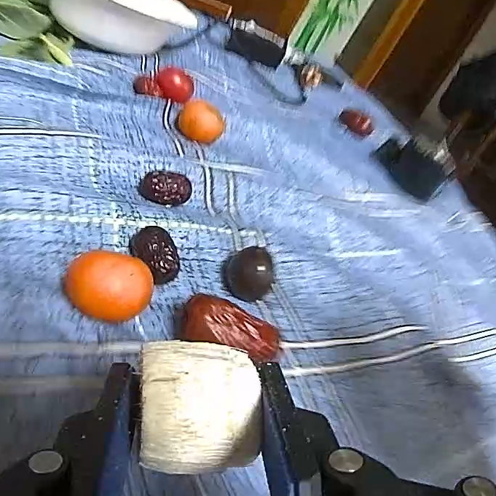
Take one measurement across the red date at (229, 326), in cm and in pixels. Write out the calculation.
True span ≈ 4.5 cm
Endpoints: (179, 311), (281, 343)
Apparent span = sqrt((281 - 179)^2 + (343 - 311)^2) = 107 px
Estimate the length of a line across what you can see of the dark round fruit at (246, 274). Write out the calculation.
True span ≈ 2.7 cm
Endpoints: (221, 274), (274, 274)
Apparent span = 274 - 221 = 53 px
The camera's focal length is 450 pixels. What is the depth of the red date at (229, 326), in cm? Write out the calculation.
Distance from the camera = focal length * true span / apparent span = 450 * 4.5 / 107 = 18.9 cm
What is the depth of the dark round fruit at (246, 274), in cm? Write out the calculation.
Distance from the camera = focal length * true span / apparent span = 450 * 2.7 / 53 = 22.9 cm
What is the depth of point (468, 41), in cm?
369.2
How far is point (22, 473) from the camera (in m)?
0.072
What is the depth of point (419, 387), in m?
0.227
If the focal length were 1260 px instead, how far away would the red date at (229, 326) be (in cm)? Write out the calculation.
Distance from the camera = focal length * true span / apparent span = 1260 * 4.5 / 107 = 53.0 cm
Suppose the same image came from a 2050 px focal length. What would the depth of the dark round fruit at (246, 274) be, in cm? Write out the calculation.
Distance from the camera = focal length * true span / apparent span = 2050 * 2.7 / 53 = 104.4 cm
